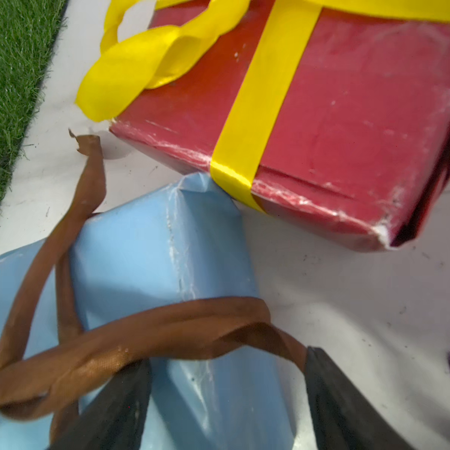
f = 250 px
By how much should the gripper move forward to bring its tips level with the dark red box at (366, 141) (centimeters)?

1.9

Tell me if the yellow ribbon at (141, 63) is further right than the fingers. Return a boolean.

False

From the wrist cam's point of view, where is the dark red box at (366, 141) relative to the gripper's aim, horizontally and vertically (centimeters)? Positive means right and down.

(+4.4, -7.3)

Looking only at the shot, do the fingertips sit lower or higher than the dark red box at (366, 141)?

Lower

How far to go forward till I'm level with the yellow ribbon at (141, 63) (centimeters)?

5.2

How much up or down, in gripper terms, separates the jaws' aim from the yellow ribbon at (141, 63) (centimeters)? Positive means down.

-9.5

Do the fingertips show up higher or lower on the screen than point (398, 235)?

Lower

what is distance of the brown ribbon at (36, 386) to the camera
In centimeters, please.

8.2

